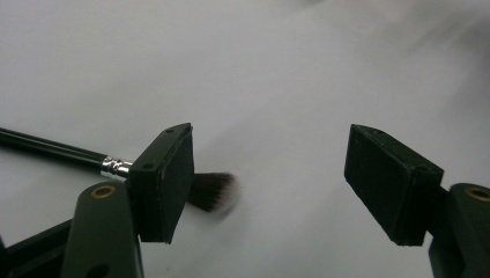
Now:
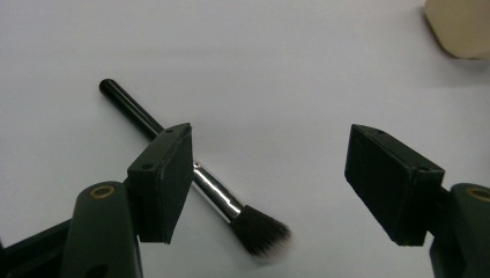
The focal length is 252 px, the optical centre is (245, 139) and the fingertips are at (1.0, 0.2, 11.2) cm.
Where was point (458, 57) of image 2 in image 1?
out of view
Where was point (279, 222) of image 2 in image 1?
[221, 173]
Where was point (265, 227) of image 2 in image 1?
[210, 182]
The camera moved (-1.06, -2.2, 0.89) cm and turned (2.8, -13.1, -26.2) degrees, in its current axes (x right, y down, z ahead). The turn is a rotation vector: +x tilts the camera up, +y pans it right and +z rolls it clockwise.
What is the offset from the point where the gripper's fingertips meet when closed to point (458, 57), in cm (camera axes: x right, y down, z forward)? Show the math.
Same point in image 1: out of view, so can't triangulate
Estimated depth: about 25.3 cm
Right of the camera: about 21.7 cm
Down from the camera: about -8.3 cm
From the fingertips = (right, down, depth) - fingertips = (21.7, -8.3, 25.3) - (1.0, 0.2, 11.2) = (20.7, -8.5, 14.1) cm
Between the fingers? no
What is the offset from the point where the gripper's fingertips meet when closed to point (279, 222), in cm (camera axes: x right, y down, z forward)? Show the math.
Same point in image 1: (221, 173)
Lens distortion: small
Corrected for the turn = (221, 173) rotated by (-2.8, 13.1, 26.2) degrees = (261, 184)
Disparity in y = 184 - 222 = -38 px
Pixels from centre = 184 - 139 = 45 px
Depth = (focal length * move down - pixels from centre * move ahead) / disparity = (252 * (-2.2) - 45 * 0.89) / (-38) = (-554.4 - 40.05) / (-38) = -594.45 / (-38) = 15.6 cm
Right of the camera = (x - centre x) * depth / focal length = (279 - 245) * 15.6 / 252 = 2.1 cm
Down from the camera = (y - centre y) * depth / focal length = (222 - 139) * 15.6 / 252 = 5.1 cm
From the fingertips = (right, down, depth) - fingertips = (2.1, 5.1, 15.6) - (1.0, 0.2, 11.2) = (1.1, 4.9, 4.4) cm
Between the fingers? no
